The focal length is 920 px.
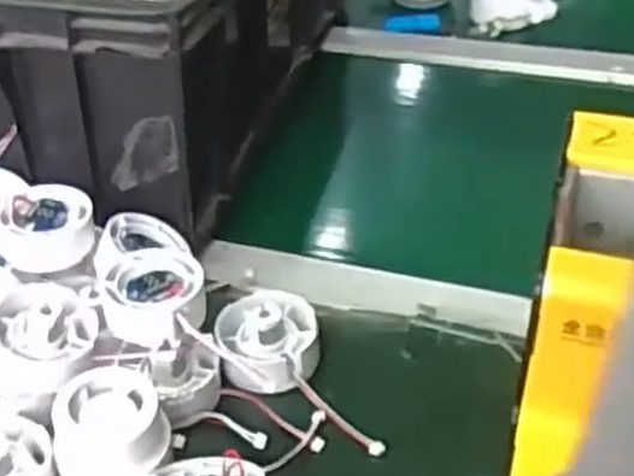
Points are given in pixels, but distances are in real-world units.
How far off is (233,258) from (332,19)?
14.14 inches

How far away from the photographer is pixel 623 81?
76.8 centimetres

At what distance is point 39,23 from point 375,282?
24.5cm

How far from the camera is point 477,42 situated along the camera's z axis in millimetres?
824

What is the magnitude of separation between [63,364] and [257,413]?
0.329 feet

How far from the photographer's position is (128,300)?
0.464m

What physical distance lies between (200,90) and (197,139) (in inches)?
1.12

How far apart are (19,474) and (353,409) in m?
0.165

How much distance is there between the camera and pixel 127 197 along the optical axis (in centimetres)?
55.3

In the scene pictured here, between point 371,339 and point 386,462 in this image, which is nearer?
point 386,462

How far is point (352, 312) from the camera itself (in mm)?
526

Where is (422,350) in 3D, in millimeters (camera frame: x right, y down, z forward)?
(55, 60, 502)

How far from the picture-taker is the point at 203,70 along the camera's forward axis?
524 mm

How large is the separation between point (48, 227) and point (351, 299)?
0.179m

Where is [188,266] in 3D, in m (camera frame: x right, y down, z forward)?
(-0.069, 0.016, 0.491)

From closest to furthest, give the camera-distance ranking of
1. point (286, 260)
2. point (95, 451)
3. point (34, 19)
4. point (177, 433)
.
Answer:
1. point (95, 451)
2. point (177, 433)
3. point (34, 19)
4. point (286, 260)

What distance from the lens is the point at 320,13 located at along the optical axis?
83.0 centimetres

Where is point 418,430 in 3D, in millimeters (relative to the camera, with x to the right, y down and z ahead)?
(48, 93, 454)

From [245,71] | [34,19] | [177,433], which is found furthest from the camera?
[245,71]

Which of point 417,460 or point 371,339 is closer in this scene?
point 417,460

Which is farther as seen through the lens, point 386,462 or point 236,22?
point 236,22

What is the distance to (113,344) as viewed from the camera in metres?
0.483

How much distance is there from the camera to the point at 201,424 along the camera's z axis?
18.21 inches
